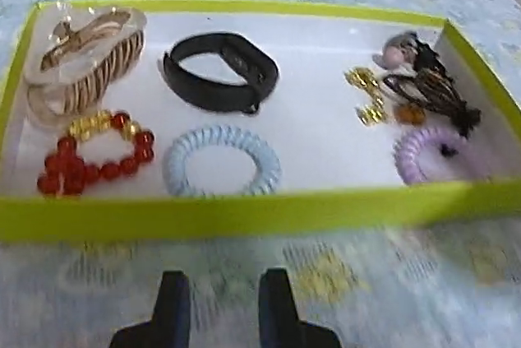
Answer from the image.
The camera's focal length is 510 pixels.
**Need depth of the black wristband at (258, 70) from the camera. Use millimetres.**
About 281 mm from the camera.

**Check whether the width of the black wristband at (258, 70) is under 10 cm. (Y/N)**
Y

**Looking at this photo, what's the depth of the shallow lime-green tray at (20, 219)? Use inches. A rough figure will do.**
Roughly 8 in.

